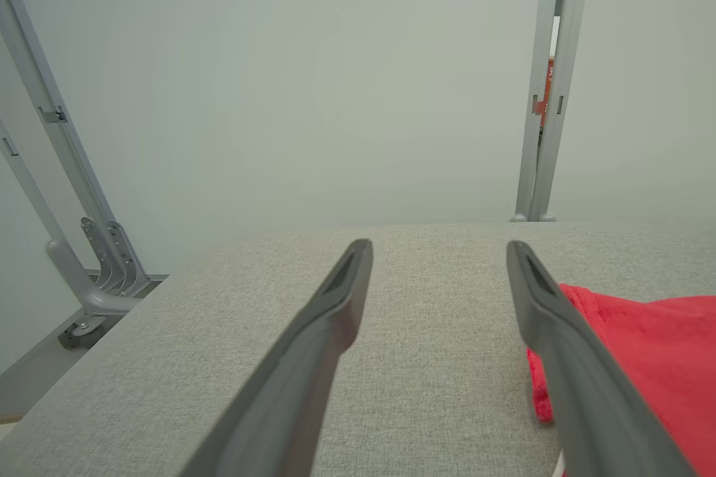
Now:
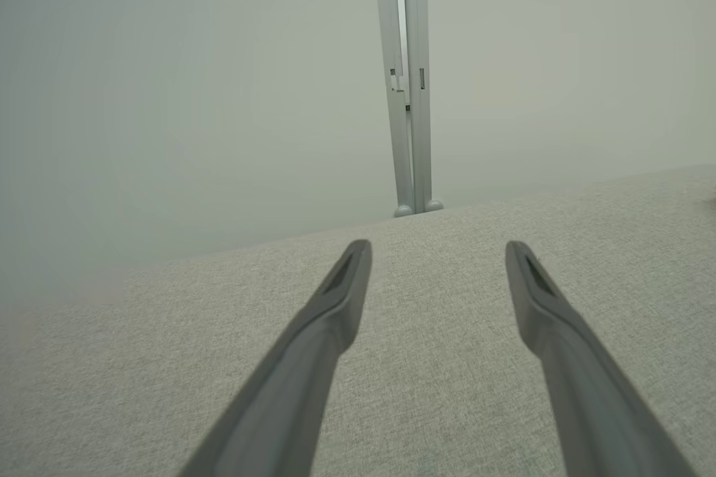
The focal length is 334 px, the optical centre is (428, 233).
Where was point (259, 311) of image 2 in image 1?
[434, 268]
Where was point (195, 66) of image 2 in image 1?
[380, 82]
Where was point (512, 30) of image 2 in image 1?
[654, 67]
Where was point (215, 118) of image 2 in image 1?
[385, 123]
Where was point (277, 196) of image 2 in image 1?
[416, 191]
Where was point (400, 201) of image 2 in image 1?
[517, 211]
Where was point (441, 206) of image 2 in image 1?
[555, 219]
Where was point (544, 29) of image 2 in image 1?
[688, 68]
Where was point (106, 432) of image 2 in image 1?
hidden
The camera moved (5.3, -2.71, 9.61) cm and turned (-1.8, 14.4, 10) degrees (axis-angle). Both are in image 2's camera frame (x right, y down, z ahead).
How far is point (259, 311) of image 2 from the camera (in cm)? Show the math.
Match in image 1: (434, 268)
Lens distortion: small
Without the rotation = (434, 268) rotated by (1.8, -14.4, -10) degrees = (354, 264)
Shift in x = 354 − 259 = 95 px
Pixels from centre = 354 − 428 = -74 px
Depth = (focal length × move right − pixels from centre × move ahead) / shift = (334 × 5.3 − (-74) × 9.61) / 95 = (1770.2 − (-711.14)) / 95 = 2481.34 / 95 = 26.1 cm
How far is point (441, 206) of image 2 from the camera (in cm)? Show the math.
Match in image 1: (555, 219)
Lens distortion: small
Without the rotation = (555, 219) rotated by (1.8, -14.4, -10) degrees = (461, 196)
Shift in x = 461 − 441 = 20 px
Pixels from centre = 461 − 428 = 33 px
Depth = (focal length × move right − pixels from centre × move ahead) / shift = (334 × 5.3 − 33 × 9.61) / 20 = (1770.2 − 317.13) / 20 = 1453.07 / 20 = 72.7 cm
